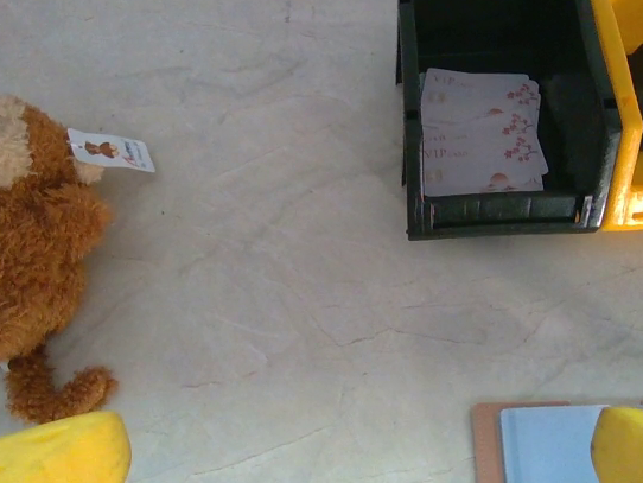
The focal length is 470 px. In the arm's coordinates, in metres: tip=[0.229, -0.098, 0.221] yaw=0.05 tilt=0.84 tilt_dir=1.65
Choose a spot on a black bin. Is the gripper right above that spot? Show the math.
Black bin: pixel (492, 210)
Where the gripper would land: (369, 444)
Offset right in the picture ≈ 0.079 m
Offset up in the picture ≈ 0.133 m
Picture right, in the arm's axes = (cos(yaw), sin(yaw)) = (cos(0.05), sin(0.05)) = (0.999, 0.050)
Picture up, in the arm's axes = (-sin(yaw), cos(yaw)) = (-0.050, 0.999)
Move = offset right × picture right + offset up × picture up = 0.079 × (0.999, 0.050) + 0.133 × (-0.050, 0.999) = (0.072, 0.137) m
Target = tip + move = (0.229, -0.098) + (0.072, 0.137) = (0.301, 0.039) m
Length of the move = √(0.072² + 0.137²) = 0.155 m
Lined up (within 0.02 m)? 0.155 ≥ 0.02, so no
